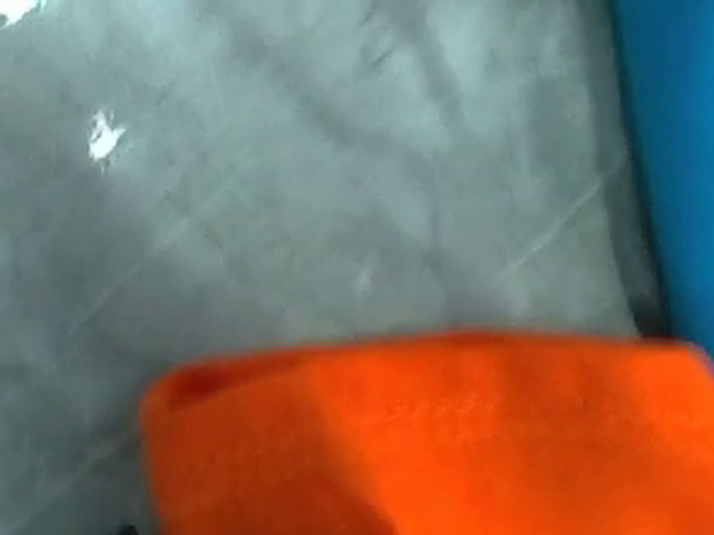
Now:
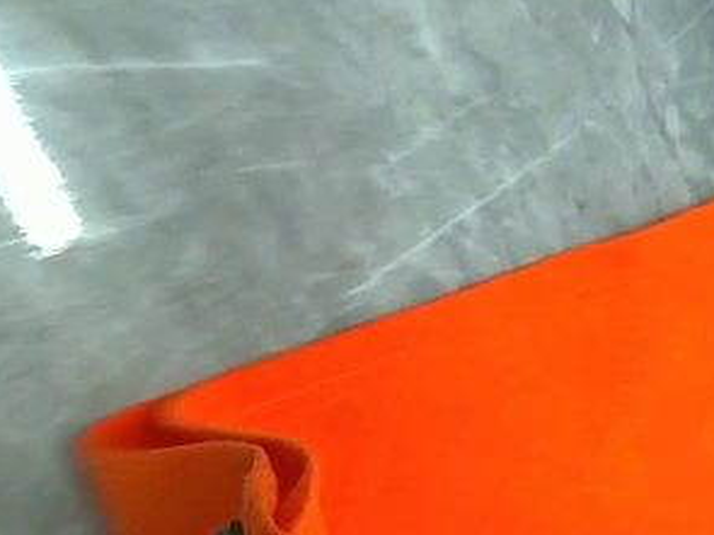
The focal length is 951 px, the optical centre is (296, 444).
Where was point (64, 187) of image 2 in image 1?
out of view
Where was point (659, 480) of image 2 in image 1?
out of view
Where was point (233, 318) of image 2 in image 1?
out of view
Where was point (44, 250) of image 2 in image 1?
out of view
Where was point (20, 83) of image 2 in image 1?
out of view
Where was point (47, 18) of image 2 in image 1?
out of view
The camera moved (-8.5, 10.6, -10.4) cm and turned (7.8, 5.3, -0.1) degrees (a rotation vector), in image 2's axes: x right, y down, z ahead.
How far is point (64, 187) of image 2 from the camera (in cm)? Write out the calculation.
Same point in image 1: out of view, so can't triangulate
Depth by eye ≈ 21.2 cm
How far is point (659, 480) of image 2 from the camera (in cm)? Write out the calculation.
Same point in image 1: out of view, so can't triangulate
Depth by eye ≈ 29.2 cm
